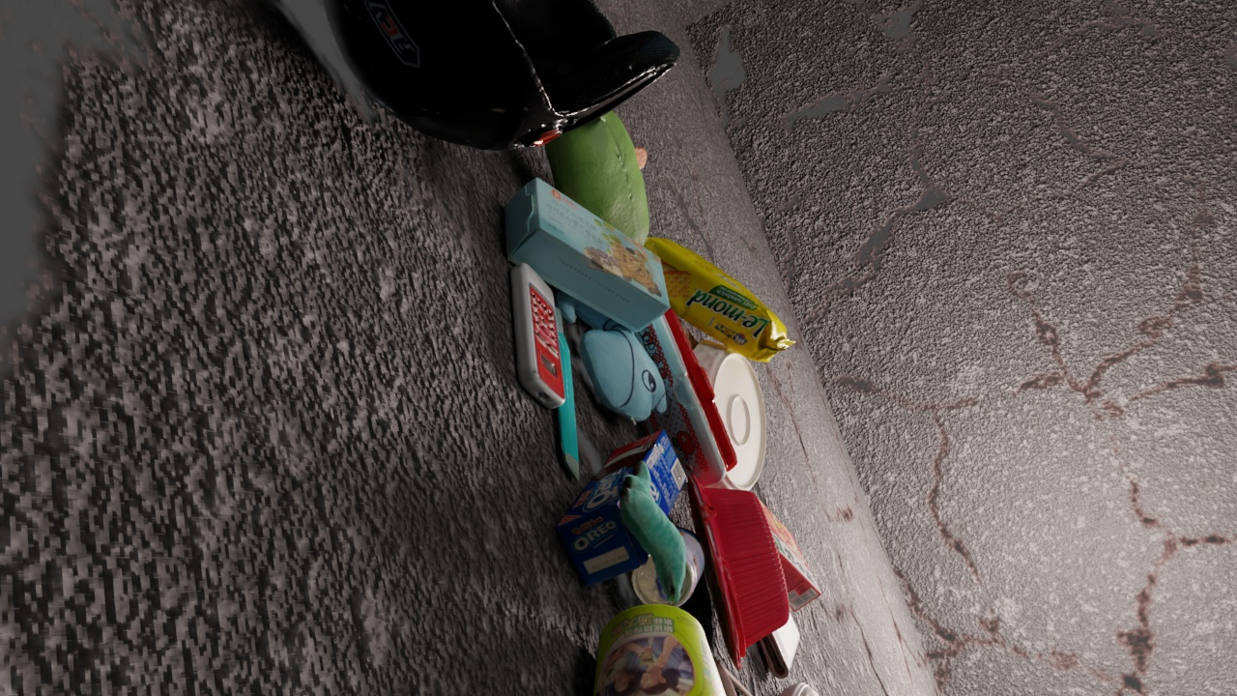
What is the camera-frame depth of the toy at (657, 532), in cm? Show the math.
Opposite edges: (626, 475), (682, 592)
True span across the view ≈ 9.7 cm
Span in the image = √((682 − 626)² + (592 − 475)²) = 130 px
Focal length ≈ 890 px
Depth = focal length × true span ÷ span in the image = 890 × 9.7 ÷ 130 = 66.4 cm
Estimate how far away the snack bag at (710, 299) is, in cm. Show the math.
Opposite edges: (644, 245), (791, 346)
True span across the view ≈ 23.2 cm
Span in the image = √((791 − 644)² + (346 − 245)²) = 178 px
Depth = focal length × true span ÷ span in the image = 890 × 23.2 ÷ 178 = 116.0 cm
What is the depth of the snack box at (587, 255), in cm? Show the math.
Opposite edges: (505, 206), (665, 311)
True span across the view ≈ 18.6 cm
Span in the image = √((665 − 505)² + (311 − 206)²) = 191 px
Depth = focal length × true span ÷ span in the image = 890 × 18.6 ÷ 191 = 86.7 cm
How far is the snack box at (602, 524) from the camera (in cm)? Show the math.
Opposite edges: (674, 450), (577, 573)
True span across the view ≈ 13.5 cm
Span in the image = √((674 − 577)² + (573 − 450)²) = 157 px
Depth = focal length × true span ÷ span in the image = 890 × 13.5 ÷ 157 = 76.5 cm
